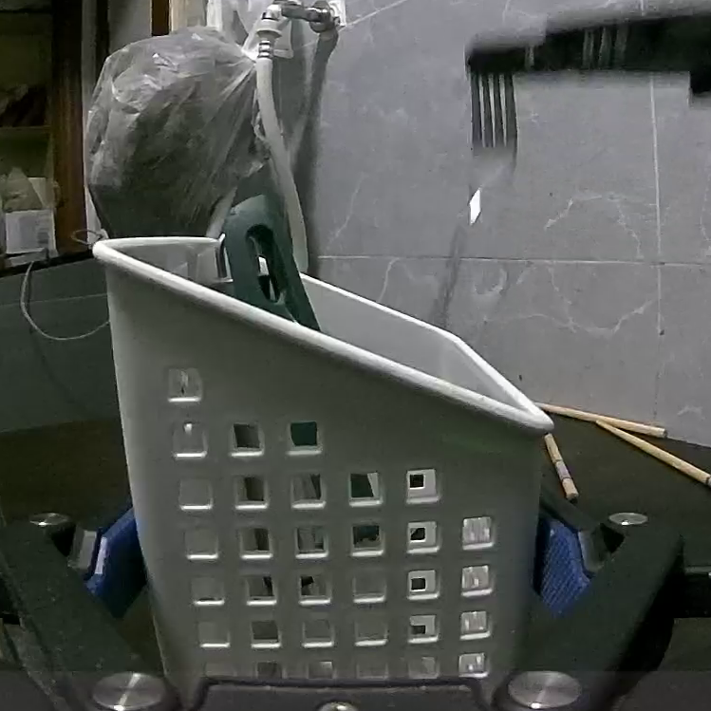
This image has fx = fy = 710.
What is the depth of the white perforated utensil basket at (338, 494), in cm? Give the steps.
Real span ≈ 6.9 cm
Edge pixels: (127, 462), (544, 453)
Apparent span = √((544 − 127)² + (462 − 453)²) = 417 px
Distance from the camera = focal length × real span ÷ apparent span = 710 × 6.9 ÷ 417 = 11.7 cm
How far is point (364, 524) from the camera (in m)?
0.113
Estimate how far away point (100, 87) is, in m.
0.801
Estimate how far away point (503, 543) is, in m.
0.111
